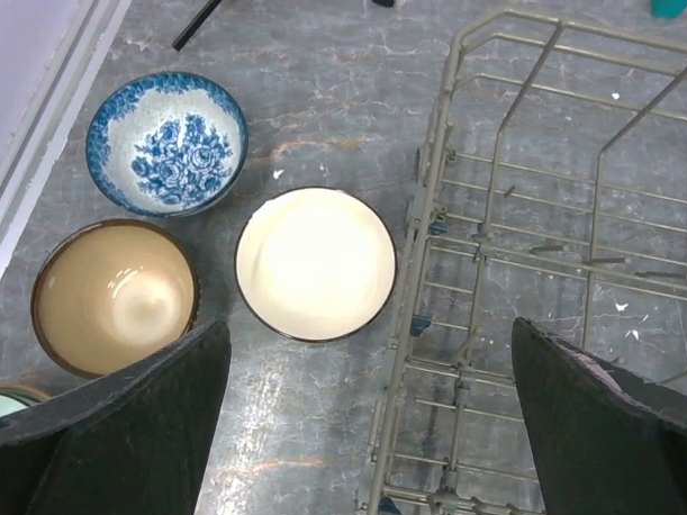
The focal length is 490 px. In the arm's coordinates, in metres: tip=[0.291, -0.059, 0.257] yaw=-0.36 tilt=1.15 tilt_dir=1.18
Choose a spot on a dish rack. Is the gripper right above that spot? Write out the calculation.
Dish rack: pixel (627, 202)
Spot straight below the gripper: (349, 377)
Error right in the image ≈ 0.247 m
Error up in the image ≈ 0.152 m
Image right, in the arm's axes = (cos(yaw), sin(yaw)) = (cos(-0.36), sin(-0.36)) = (0.936, -0.352)
Image up, in the arm's axes = (-sin(yaw), cos(yaw)) = (0.352, 0.936)
Move = error right × image right + error up × image up = 0.247 × (0.936, -0.352) + 0.152 × (0.352, 0.936) = (0.285, 0.055) m
Goal = tip + move = (0.291, -0.059) + (0.285, 0.055) = (0.576, -0.004) m
Length of the move = √(0.285² + 0.055²) = 0.290 m
Lined up (within 0.02 m)? 0.290 ≥ 0.02, so no
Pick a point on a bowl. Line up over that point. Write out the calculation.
Bowl: pixel (166, 137)
Spot straight below the gripper: (349, 377)
Error right in the image ≈ -0.155 m
Error up in the image ≈ 0.195 m
Image right, in the arm's axes = (cos(yaw), sin(yaw)) = (cos(-0.36), sin(-0.36)) = (0.936, -0.352)
Image up, in the arm's axes = (-sin(yaw), cos(yaw)) = (0.352, 0.936)
Move = error right × image right + error up × image up = -0.155 × (0.936, -0.352) + 0.195 × (0.352, 0.936) = (-0.076, 0.237) m
Goal = tip + move = (0.291, -0.059) + (-0.076, 0.237) = (0.215, 0.178) m
Length of the move = √((-0.076)² + 0.237²) = 0.249 m
Lined up before the move (within 0.02 m)? 0.249 ≥ 0.02, so no
